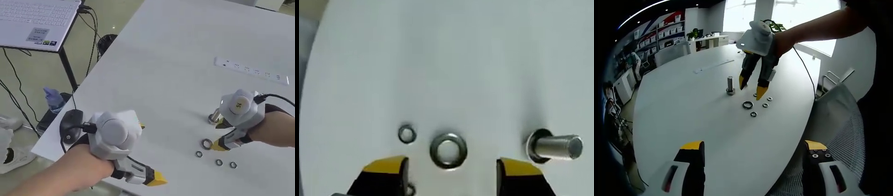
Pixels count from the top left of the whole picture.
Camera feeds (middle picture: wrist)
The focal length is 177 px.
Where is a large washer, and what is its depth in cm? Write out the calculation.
Position in the image: (449, 149)
Endpoints: (429, 151), (467, 151)
Size in pixels = 467 - 429 = 38 px
Actual size ≈ 3.5 cm
Distance = focal length × actual size / size in pixels = 177 × 3.5 / 38 = 16.3 cm
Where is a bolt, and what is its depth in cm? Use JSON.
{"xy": [556, 146], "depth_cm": 10.5}
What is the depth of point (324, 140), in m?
0.16
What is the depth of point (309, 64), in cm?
19.5
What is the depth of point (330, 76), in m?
0.19
